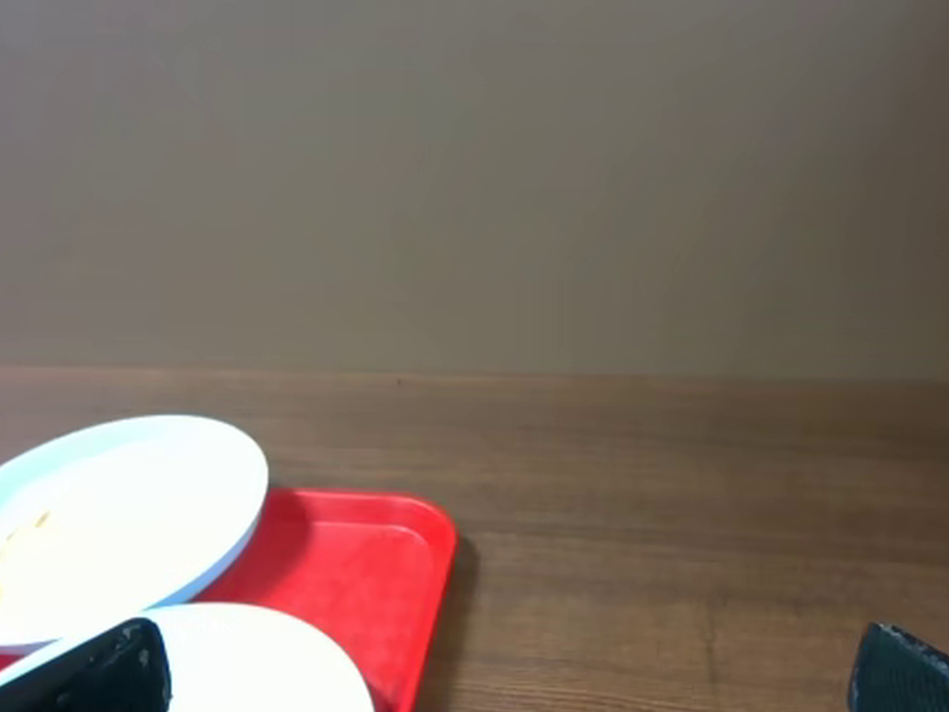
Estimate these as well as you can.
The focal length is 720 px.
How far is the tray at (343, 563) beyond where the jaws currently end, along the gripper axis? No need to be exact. 10 inches
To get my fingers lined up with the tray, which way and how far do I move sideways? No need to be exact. left 4 inches
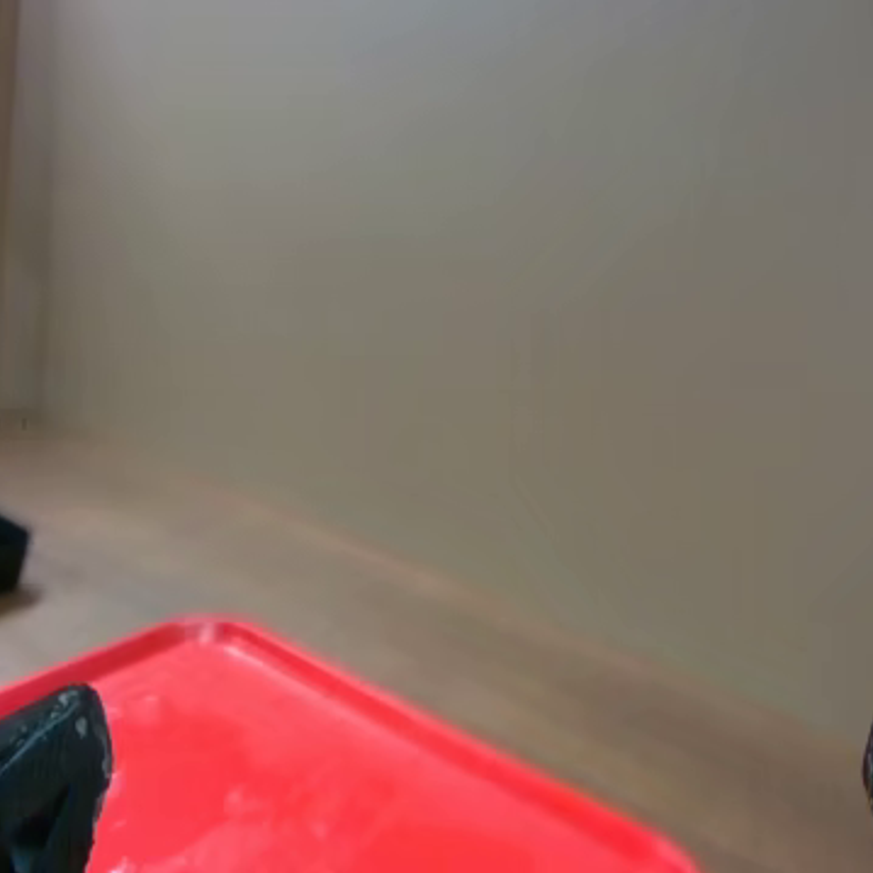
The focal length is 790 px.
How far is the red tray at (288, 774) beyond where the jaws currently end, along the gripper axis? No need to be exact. 10 inches
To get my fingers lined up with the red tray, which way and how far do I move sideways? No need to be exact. left 5 inches
